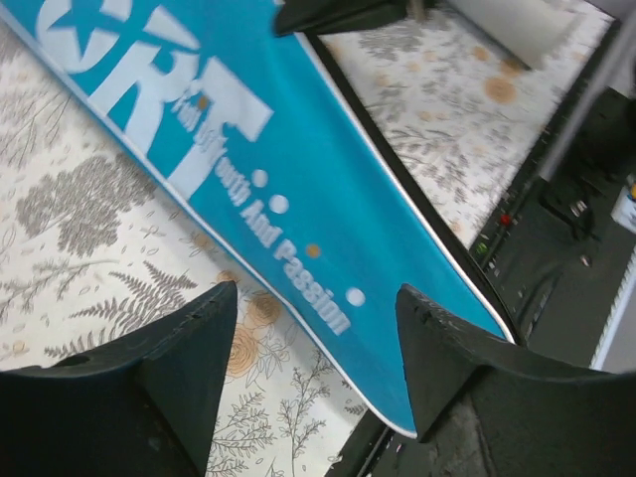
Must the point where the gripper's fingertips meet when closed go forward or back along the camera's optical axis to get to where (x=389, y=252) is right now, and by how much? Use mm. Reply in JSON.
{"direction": "forward", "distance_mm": 79}

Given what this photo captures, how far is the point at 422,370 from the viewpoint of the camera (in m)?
0.11

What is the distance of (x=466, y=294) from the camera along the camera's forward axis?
20.9 cm

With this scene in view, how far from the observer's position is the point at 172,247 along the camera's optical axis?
0.33 metres

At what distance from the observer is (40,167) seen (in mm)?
341

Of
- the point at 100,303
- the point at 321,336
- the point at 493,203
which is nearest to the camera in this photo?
the point at 321,336

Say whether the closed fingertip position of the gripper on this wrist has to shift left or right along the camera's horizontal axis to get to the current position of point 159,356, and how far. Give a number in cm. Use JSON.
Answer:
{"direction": "left", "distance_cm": 3.1}

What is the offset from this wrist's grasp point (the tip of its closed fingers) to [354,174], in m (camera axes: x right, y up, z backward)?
(0.023, 0.060, -0.086)

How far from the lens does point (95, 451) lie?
0.06 metres

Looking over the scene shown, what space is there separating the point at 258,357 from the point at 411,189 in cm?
18.1

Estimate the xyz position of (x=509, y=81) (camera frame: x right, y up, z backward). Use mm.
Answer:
(225, 190, -454)

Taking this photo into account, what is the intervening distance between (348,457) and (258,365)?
98mm

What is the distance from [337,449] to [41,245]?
290mm

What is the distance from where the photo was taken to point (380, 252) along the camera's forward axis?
0.23 metres

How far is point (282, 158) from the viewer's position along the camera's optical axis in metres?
0.26

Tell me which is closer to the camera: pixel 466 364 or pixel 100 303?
pixel 466 364

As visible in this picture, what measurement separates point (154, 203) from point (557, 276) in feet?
1.25

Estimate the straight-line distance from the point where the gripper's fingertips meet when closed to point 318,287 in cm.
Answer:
10.8

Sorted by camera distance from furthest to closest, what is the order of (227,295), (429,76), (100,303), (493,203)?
(429,76) → (493,203) → (100,303) → (227,295)

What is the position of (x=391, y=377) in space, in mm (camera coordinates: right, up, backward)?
(45, -84, -242)

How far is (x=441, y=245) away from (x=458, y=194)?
0.641 feet

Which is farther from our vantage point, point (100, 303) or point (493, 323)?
point (100, 303)

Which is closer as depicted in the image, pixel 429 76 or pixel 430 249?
pixel 430 249

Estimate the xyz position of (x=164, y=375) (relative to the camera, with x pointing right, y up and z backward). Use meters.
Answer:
(-0.033, -0.028, -0.082)

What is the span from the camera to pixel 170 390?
0.09 metres

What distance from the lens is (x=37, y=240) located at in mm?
318

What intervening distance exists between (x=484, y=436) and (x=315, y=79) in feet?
0.74
